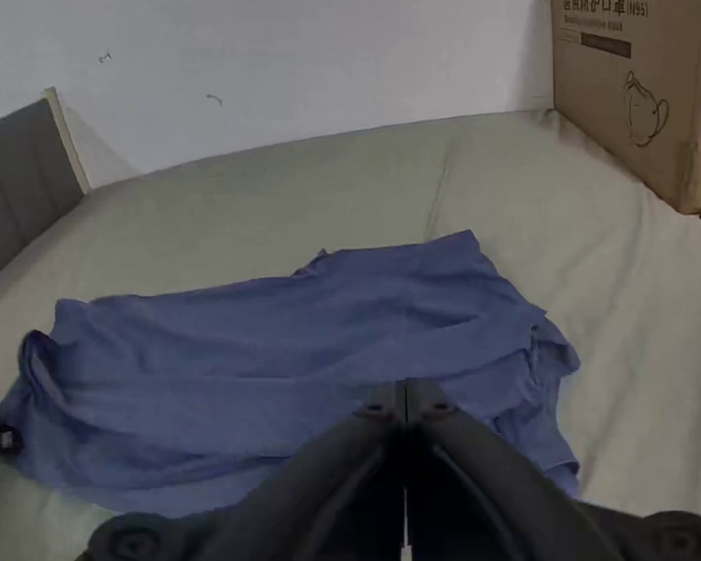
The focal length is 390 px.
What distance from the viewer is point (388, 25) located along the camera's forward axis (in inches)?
32.31

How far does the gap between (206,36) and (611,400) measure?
1134 mm

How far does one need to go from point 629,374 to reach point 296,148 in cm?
87.9

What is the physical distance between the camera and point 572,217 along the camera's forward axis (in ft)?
1.552

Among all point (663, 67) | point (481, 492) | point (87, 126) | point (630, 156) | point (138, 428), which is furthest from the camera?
point (87, 126)

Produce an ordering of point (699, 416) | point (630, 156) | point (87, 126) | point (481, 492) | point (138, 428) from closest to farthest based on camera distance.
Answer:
1. point (481, 492)
2. point (699, 416)
3. point (138, 428)
4. point (630, 156)
5. point (87, 126)

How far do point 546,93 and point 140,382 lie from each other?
1082 millimetres

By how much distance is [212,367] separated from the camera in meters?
0.393

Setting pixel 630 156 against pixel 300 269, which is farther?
pixel 630 156

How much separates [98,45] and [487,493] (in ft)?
4.436

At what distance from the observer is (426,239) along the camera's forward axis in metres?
0.500

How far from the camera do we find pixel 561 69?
0.776 meters

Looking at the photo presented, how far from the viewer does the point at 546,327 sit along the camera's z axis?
33.2 cm

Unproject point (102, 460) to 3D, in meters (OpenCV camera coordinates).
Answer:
(-0.243, 0.180, 0.312)

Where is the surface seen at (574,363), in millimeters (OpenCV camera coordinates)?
(193, 79, 303)

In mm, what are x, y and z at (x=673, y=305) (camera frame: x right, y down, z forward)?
(331, 38, 312)

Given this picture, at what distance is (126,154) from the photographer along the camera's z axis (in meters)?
1.099

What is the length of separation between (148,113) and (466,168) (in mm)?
946

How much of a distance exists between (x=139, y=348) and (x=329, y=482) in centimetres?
44.0

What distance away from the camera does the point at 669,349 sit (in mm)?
279

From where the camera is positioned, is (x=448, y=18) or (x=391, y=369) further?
(x=448, y=18)

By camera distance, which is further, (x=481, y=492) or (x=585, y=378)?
(x=585, y=378)

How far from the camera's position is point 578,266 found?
0.397 meters
